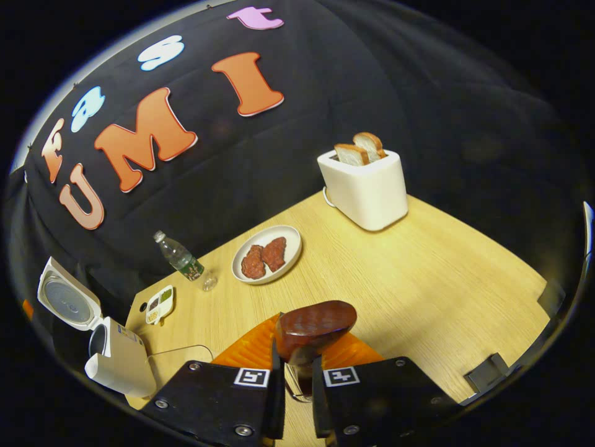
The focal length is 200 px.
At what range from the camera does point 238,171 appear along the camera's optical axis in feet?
2.021

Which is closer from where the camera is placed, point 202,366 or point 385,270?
point 202,366

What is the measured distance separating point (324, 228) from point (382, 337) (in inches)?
12.94

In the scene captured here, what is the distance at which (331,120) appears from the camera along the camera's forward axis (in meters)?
0.591

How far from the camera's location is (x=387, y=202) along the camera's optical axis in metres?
0.338

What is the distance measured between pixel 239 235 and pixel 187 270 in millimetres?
313

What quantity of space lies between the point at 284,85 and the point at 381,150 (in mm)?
448

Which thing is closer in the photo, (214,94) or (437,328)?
(437,328)

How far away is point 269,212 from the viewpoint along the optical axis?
71.3 centimetres

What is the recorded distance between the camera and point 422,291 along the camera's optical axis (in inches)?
9.54

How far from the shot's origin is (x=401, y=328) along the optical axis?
0.693ft

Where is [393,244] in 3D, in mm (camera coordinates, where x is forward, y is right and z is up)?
(348, 184, -44)

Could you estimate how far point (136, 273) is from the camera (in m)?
0.669

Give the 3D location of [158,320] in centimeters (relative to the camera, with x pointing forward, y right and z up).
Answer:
(42.5, -41.7, -32.9)

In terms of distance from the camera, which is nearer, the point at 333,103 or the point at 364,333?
the point at 364,333

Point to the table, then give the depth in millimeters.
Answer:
(392, 272), 300 millimeters

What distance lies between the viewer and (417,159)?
0.661 metres

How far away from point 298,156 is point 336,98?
0.277 meters
